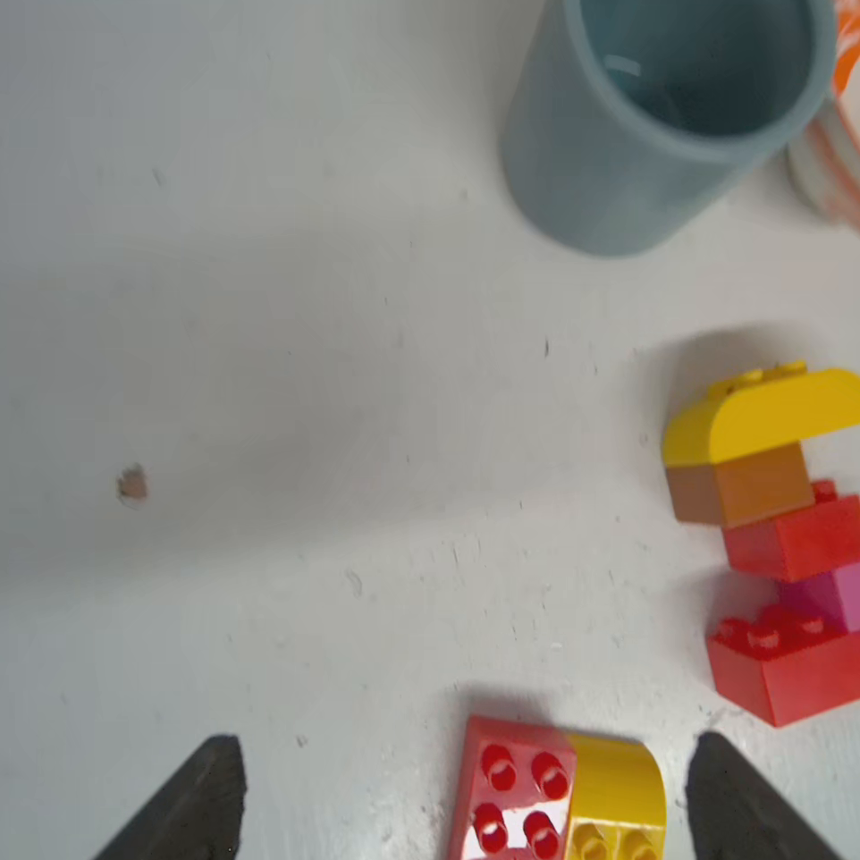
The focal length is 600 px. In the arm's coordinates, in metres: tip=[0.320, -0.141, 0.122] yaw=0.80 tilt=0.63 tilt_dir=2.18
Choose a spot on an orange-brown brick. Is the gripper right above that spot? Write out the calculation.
Orange-brown brick: at (747, 490)
Going straight down, the gripper lands at: (390, 620)
Offset right in the picture ≈ 0.112 m
Offset up in the picture ≈ 0.040 m
Picture right, in the arm's axes = (cos(yaw), sin(yaw)) = (cos(0.80), sin(0.80)) = (0.697, 0.717)
Picture up, in the arm's axes = (-sin(yaw), cos(yaw)) = (-0.717, 0.697)
Move = offset right × picture right + offset up × picture up = 0.112 × (0.697, 0.717) + 0.040 × (-0.717, 0.697) = (0.049, 0.108) m
New position = tip + move = (0.320, -0.141) + (0.049, 0.108) = (0.369, -0.033) m
Distance to move = √(0.049² + 0.108²) = 0.119 m
Lined up (within 0.02 m)? 0.119 ≥ 0.02, so no
